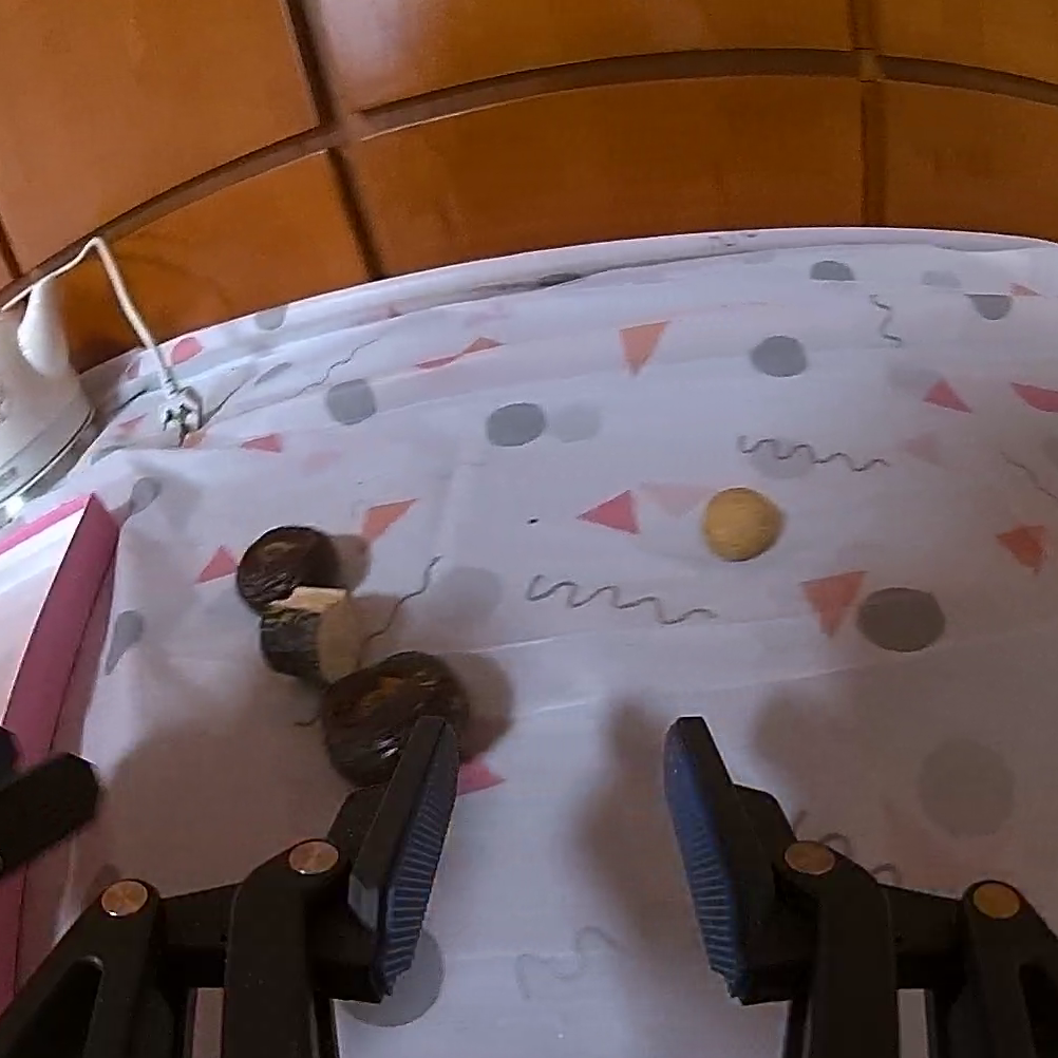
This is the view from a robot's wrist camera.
### If a robot used the dark round fruit at (371,711)'s position as its estimate of where the small yellow ball-shaped fruit at (740,521) is, which way would that estimate be off in the image, right or left?
left

### If you ran np.fliplr on the photo, which side would the small yellow ball-shaped fruit at (740,521) appear on, right or left?
left

### A caption banner slides in from one edge of the photo. From which edge, bottom or top, must it come to cover the dark round fruit at (371,711) before the small yellow ball-shaped fruit at (740,521)?
bottom

